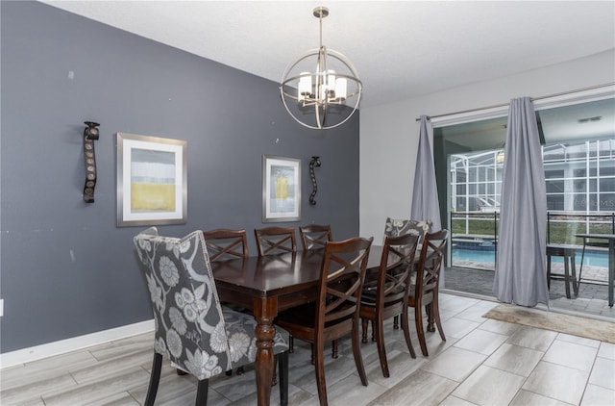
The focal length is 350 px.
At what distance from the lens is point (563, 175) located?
385 centimetres

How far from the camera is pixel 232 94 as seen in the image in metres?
3.92

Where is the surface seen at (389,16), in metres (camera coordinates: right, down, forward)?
(0.67, -1.51, 2.86)

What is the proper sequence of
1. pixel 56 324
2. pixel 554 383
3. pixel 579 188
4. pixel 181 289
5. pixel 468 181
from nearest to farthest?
pixel 181 289
pixel 554 383
pixel 56 324
pixel 579 188
pixel 468 181

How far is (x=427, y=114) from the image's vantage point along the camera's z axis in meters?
4.91

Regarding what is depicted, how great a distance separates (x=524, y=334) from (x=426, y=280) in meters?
1.23

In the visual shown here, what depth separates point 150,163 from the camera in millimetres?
3236

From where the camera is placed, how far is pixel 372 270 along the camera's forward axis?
2398mm

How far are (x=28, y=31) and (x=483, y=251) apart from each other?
5.30m

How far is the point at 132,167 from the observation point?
3109mm

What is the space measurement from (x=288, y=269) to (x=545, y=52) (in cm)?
341

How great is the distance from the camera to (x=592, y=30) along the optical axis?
10.2 ft

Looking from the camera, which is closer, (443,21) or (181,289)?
(181,289)

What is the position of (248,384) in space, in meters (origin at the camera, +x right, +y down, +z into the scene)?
(-0.38, 1.17, 2.28)

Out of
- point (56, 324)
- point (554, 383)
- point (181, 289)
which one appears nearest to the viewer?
point (181, 289)

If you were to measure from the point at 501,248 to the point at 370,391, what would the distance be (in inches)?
110

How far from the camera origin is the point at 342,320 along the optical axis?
2.20 metres

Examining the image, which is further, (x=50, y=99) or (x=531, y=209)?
(x=531, y=209)

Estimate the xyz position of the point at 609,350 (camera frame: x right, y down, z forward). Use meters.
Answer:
(2.44, 1.19, 2.85)

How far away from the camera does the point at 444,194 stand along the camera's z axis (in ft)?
16.3

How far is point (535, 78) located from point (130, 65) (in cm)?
425

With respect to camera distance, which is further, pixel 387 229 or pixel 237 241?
pixel 387 229

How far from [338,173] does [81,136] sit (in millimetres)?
3365
